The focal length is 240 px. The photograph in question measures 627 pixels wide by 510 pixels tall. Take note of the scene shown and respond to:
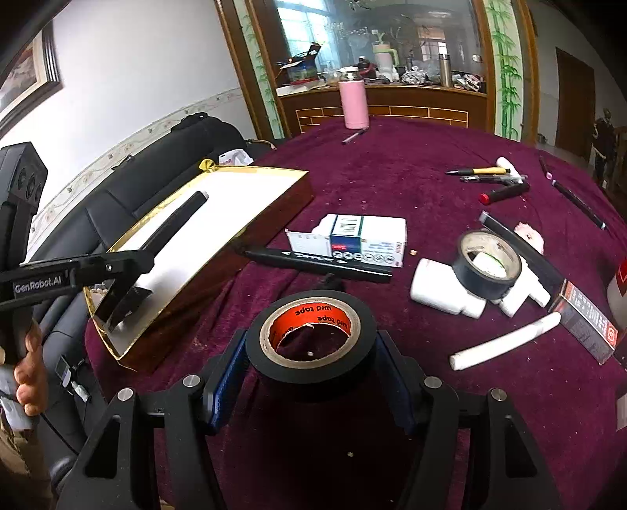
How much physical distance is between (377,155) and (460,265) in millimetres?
339

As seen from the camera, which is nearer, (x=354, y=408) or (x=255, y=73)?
(x=354, y=408)

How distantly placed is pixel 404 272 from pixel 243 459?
208mm

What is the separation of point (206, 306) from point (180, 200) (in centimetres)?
25.4

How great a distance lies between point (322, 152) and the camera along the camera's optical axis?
18.42 inches

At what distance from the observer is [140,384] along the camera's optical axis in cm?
17.6

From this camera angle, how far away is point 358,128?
0.56m

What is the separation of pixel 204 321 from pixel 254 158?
125.0 centimetres

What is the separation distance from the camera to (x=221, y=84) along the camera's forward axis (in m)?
1.28

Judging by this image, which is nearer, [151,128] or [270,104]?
[151,128]

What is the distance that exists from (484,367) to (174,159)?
1.42 meters

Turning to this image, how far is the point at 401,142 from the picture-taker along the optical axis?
450 mm

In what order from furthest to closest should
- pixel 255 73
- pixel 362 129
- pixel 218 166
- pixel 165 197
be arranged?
pixel 255 73, pixel 165 197, pixel 362 129, pixel 218 166

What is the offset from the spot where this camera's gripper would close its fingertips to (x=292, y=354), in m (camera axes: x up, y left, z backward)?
(-0.028, 0.015, -0.051)

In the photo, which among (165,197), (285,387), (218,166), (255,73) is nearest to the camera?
(285,387)

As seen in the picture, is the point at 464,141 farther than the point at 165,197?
No

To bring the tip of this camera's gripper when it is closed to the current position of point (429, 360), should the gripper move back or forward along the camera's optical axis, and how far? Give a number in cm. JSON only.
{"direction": "forward", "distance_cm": 2.3}

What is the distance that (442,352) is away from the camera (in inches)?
6.05

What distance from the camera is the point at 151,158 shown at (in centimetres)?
96.3

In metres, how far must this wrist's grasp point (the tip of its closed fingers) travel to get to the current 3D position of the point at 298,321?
0.01

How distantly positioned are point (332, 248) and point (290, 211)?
0.345ft

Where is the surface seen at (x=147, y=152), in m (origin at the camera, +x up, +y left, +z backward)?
(0.642, 0.880, -0.966)

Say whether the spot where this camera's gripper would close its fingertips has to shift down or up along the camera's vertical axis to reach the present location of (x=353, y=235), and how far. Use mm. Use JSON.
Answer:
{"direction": "up", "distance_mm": 67}

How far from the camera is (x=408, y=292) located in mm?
198

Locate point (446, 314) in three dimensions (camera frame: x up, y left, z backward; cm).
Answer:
(-3.6, -11.3, -17.3)

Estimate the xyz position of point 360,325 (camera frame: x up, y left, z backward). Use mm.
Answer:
(-25, -23, -106)

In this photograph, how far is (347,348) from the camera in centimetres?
9.6
